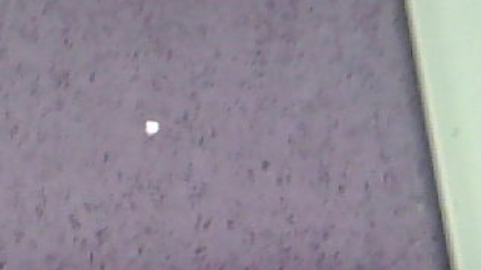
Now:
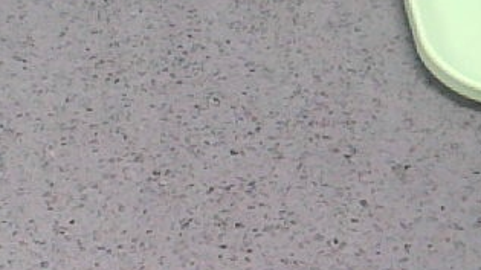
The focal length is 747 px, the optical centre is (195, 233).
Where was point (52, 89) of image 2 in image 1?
out of view
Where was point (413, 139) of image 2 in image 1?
out of view
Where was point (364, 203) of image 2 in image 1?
out of view
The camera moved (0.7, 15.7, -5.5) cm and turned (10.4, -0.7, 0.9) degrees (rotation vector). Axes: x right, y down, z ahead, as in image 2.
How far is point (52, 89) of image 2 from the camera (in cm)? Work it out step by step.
In image 1: out of view, so can't triangulate
Depth ≈ 30.3 cm
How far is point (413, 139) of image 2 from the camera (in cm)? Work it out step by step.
In image 1: out of view, so can't triangulate
Depth ≈ 29.7 cm
